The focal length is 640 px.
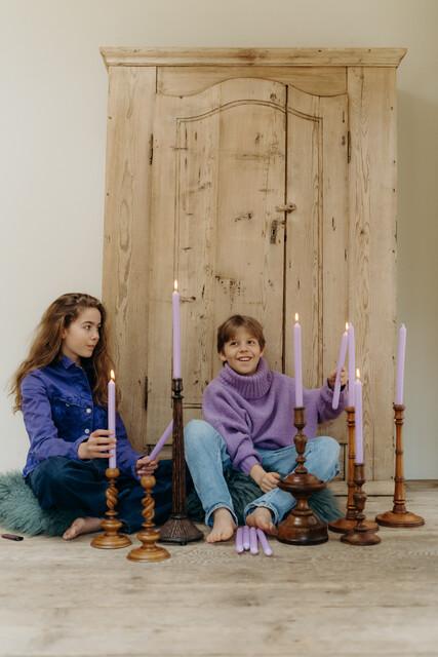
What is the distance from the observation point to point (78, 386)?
7.14ft

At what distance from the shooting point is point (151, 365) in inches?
94.9

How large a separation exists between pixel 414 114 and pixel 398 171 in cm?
26

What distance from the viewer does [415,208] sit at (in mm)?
2762

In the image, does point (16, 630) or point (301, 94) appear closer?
point (16, 630)

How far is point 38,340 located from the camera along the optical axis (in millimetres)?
2205

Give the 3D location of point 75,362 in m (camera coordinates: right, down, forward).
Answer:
(-0.49, 0.12, 2.22)

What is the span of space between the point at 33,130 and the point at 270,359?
1401mm

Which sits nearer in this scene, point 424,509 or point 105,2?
point 424,509

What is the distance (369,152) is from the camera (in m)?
2.46

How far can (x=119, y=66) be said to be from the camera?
8.09 ft

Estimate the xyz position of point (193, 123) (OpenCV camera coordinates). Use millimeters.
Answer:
(-98, -779, 2451)

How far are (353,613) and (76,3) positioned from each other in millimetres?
2617

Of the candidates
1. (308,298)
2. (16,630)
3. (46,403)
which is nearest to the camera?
(16,630)

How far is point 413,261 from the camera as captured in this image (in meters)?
2.76

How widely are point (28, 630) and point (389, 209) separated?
6.26ft

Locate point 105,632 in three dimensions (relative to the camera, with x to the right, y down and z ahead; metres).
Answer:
(-0.20, 0.54, 1.14)

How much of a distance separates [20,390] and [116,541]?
2.37ft

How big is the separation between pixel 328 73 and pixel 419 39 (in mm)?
601

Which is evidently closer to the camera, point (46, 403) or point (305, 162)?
point (46, 403)

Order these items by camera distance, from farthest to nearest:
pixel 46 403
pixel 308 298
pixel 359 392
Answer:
pixel 308 298
pixel 46 403
pixel 359 392

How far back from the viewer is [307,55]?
2.44m

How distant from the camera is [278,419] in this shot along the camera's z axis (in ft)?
7.29
